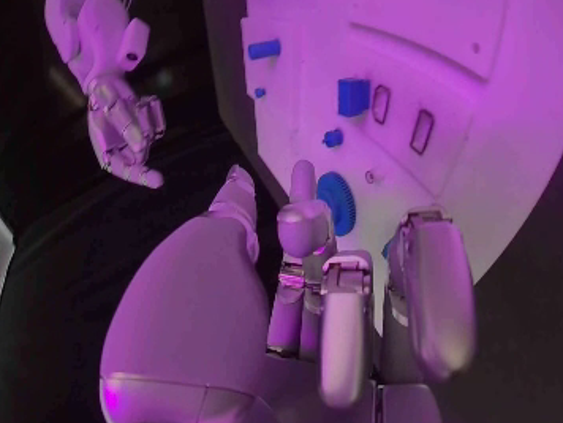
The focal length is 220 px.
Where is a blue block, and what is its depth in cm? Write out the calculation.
Position in the image: (353, 95)
Edges: (355, 80), (355, 116)
Apparent size = 116 − 80 = 36 px
Actual size ≈ 2.2 cm
Distance = focal length × actual size / apparent size = 220 × 2.2 / 36 = 13.4 cm
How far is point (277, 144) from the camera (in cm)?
33.6
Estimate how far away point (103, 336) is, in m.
0.543
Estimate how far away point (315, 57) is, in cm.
18.9
